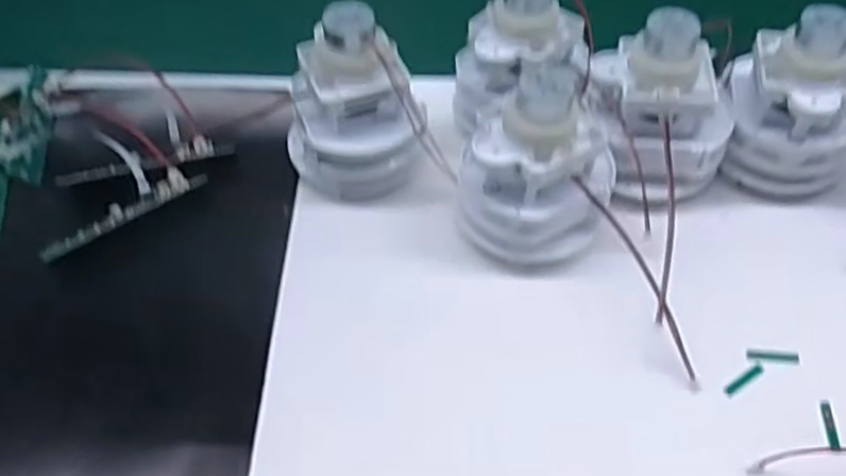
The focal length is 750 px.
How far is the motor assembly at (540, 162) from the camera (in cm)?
33.9
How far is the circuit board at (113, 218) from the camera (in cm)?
36.5
